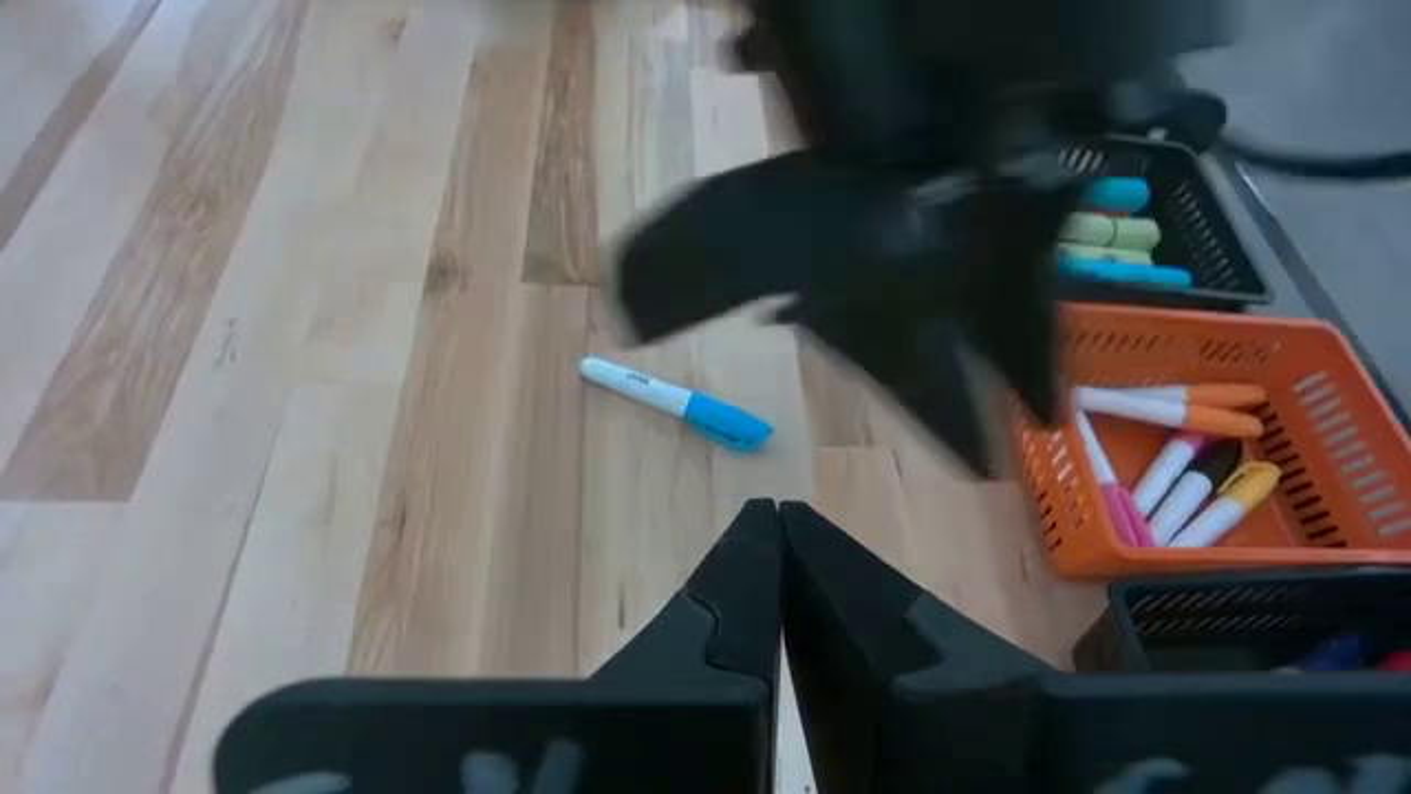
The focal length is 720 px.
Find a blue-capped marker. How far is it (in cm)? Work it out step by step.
Location: (722, 422)
Edges: (587, 357), (763, 442)
Apparent size = sqrt((763 - 587)^2 + (442 - 357)^2) = 195 px
Actual size ≈ 8.5 cm
Distance = focal length * actual size / apparent size = 720 * 8.5 / 195 = 31.4 cm
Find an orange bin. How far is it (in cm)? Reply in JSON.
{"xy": [1334, 517], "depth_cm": 30.9}
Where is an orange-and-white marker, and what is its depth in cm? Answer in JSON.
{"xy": [1105, 400], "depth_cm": 33.4}
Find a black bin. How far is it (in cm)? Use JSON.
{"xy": [1202, 245], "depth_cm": 35.3}
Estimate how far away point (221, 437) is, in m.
0.276
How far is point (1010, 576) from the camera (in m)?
0.293
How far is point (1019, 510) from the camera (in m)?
0.310
